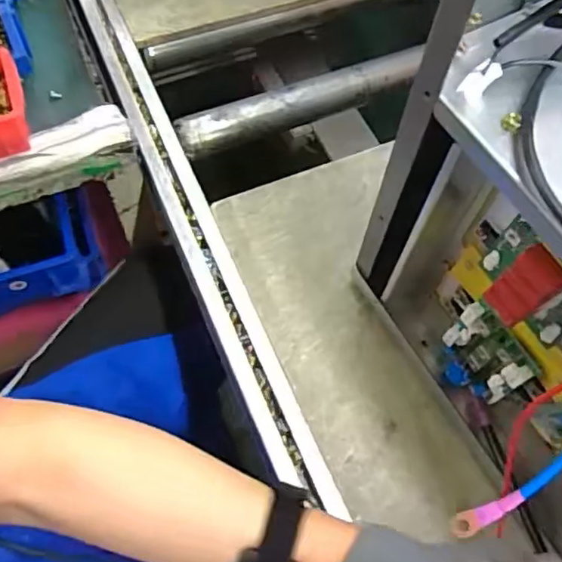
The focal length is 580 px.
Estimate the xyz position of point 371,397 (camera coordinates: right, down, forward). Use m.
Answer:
(0.076, 0.098, 0.497)

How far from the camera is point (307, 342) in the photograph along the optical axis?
1.691 feet

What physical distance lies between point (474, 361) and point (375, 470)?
0.117m

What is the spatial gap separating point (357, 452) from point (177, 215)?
10.77 inches

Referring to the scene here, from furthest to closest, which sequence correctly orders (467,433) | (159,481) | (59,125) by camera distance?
1. (59,125)
2. (467,433)
3. (159,481)

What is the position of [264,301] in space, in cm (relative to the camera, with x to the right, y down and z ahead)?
(-1.5, 1.8, 53.1)

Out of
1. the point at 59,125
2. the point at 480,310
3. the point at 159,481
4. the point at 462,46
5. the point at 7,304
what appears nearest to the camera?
the point at 462,46

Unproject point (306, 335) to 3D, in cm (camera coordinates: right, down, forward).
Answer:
(2.3, 4.8, 51.8)

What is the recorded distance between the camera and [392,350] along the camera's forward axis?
1.690 feet

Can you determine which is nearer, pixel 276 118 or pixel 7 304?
pixel 276 118

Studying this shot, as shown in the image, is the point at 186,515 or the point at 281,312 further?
the point at 281,312

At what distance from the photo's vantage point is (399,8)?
2.617 feet

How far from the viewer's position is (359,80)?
2.215 ft

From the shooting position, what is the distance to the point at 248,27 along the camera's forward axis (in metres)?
0.715

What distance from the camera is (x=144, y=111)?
0.628 meters

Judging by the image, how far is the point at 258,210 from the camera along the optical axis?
0.571 m

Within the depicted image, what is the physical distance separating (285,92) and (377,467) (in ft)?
1.346

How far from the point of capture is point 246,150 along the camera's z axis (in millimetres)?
962

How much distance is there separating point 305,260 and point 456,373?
6.57 inches

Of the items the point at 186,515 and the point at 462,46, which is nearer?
the point at 462,46

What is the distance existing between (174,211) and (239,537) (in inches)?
12.69

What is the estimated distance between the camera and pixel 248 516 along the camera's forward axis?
0.340m

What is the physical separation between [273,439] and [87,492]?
18.9cm
